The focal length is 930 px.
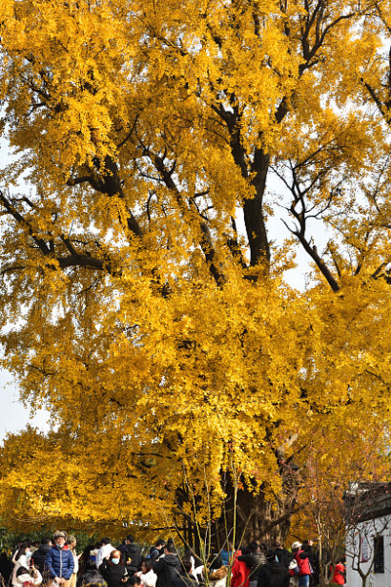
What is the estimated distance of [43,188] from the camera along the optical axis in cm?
2367

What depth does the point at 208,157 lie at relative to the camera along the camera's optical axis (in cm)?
2421

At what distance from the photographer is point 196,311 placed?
2113 centimetres

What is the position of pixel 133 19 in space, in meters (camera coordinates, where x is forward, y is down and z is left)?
(23.90, -6.82, 1.56)

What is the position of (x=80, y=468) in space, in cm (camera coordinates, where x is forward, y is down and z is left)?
(2049, 388, 256)

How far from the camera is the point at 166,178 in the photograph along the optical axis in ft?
83.6

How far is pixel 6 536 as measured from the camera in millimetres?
45549

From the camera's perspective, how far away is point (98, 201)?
2313 cm

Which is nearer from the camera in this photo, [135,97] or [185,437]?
[185,437]

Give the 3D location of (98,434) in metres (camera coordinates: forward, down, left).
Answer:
(22.34, 3.41, 2.34)

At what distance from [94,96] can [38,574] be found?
10.5 m

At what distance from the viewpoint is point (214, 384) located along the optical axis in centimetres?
2059

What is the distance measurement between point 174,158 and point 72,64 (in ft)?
16.2

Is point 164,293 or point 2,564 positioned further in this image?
point 2,564

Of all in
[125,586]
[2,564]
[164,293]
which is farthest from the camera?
[2,564]

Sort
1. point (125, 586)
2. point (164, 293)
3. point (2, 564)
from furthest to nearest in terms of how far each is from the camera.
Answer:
point (2, 564)
point (164, 293)
point (125, 586)

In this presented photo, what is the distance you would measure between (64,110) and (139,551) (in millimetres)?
10115

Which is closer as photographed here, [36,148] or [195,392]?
[195,392]

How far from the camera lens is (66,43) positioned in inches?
839

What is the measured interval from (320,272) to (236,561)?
9.66 metres

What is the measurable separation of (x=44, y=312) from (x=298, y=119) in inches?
357

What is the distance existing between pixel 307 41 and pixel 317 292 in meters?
7.15

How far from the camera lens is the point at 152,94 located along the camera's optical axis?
24.0m
